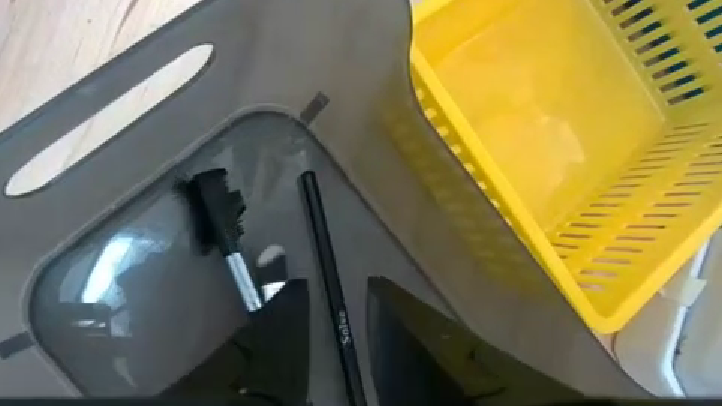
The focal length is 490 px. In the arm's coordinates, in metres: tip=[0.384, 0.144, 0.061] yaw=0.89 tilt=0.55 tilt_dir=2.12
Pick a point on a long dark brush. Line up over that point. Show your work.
Long dark brush: pixel (315, 228)
Spot straight below the gripper: (289, 301)
Offset right in the picture ≈ 0.009 m
Offset up in the picture ≈ 0.027 m
Picture right, in the arm's axes = (cos(yaw), sin(yaw)) = (cos(0.89), sin(0.89)) = (0.629, 0.777)
Picture up, in the arm's axes = (-sin(yaw), cos(yaw)) = (-0.777, 0.629)
Move = offset right × picture right + offset up × picture up = 0.009 × (0.629, 0.777) + 0.027 × (-0.777, 0.629) = (-0.015, 0.024) m
Goal = tip + move = (0.384, 0.144) + (-0.015, 0.024) = (0.369, 0.168) m
Length of the move = √((-0.015)² + 0.024²) = 0.028 m
Lined up before moving (within 0.02 m)? 0.028 ≥ 0.02, so no
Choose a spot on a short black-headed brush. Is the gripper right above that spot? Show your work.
Short black-headed brush: pixel (219, 213)
Spot straight below the gripper: (289, 301)
Offset right in the picture ≈ -0.027 m
Offset up in the picture ≈ 0.030 m
Picture right, in the arm's axes = (cos(yaw), sin(yaw)) = (cos(0.89), sin(0.89)) = (0.629, 0.777)
Picture up, in the arm's axes = (-sin(yaw), cos(yaw)) = (-0.777, 0.629)
Move = offset right × picture right + offset up × picture up = -0.027 × (0.629, 0.777) + 0.030 × (-0.777, 0.629) = (-0.040, -0.002) m
Goal = tip + move = (0.384, 0.144) + (-0.040, -0.002) = (0.344, 0.142) m
Length of the move = √((-0.040)² + (-0.002)²) = 0.040 m
Lined up (within 0.02 m)? 0.040 ≥ 0.02, so no
